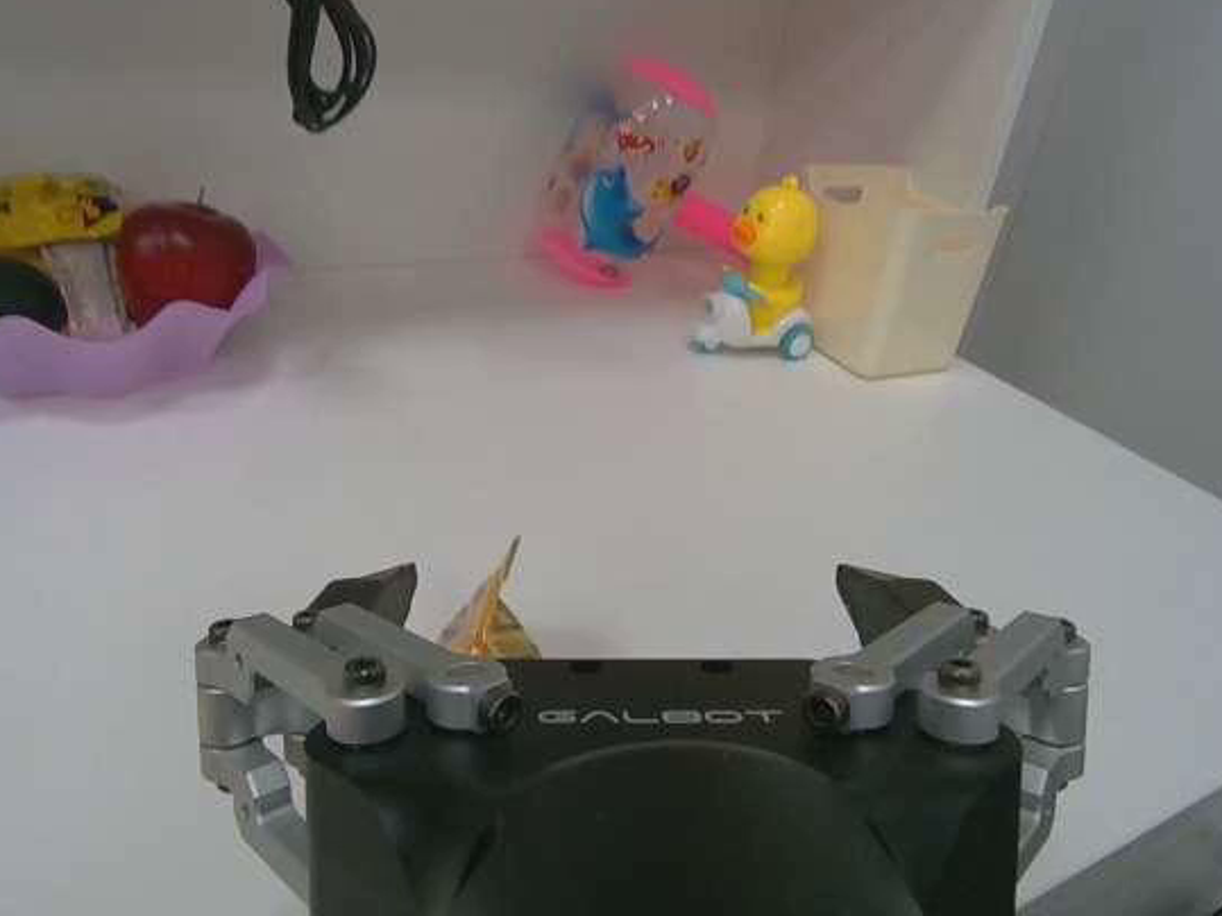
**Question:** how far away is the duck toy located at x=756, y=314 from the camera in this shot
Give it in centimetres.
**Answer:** 61.7 cm

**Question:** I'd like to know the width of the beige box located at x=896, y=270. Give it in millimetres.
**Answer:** 116 mm

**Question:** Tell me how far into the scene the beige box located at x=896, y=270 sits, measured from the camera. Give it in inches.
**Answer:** 22.8 in

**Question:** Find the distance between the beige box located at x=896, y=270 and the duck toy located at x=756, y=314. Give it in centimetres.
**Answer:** 9.7 cm

